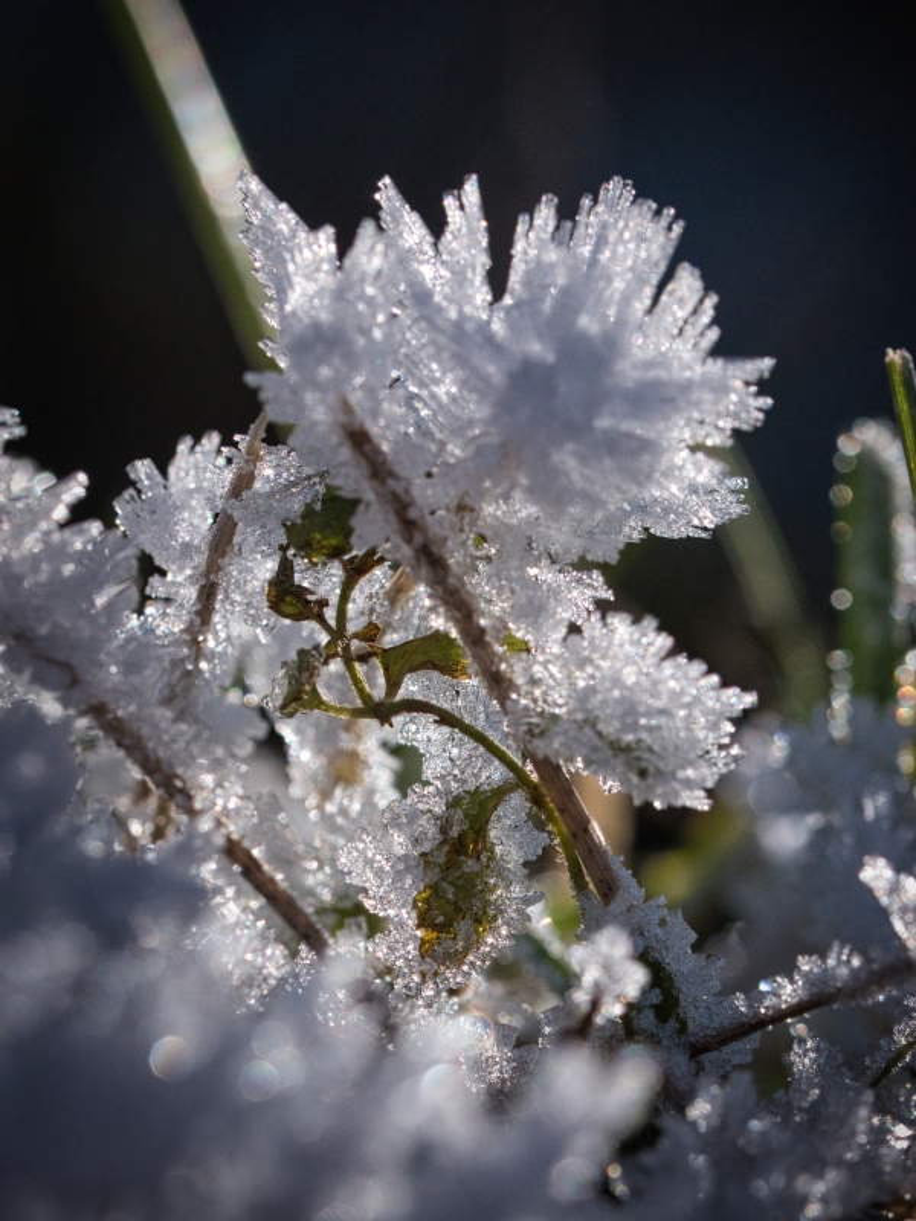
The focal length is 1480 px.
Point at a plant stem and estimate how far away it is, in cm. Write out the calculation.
Pixel: (474, 641)
Endpoints: (341, 403), (616, 893)
Size in the image = sqrt((616 - 341)**2 + (893 - 403)**2) = 562 px
Actual size ~ 2.7 cm
Depth = focal length * actual size / size in the image = 1480 * 2.7 / 562 = 7.1 cm
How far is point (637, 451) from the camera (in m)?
0.066
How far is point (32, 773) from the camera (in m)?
0.064
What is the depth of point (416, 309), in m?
0.067
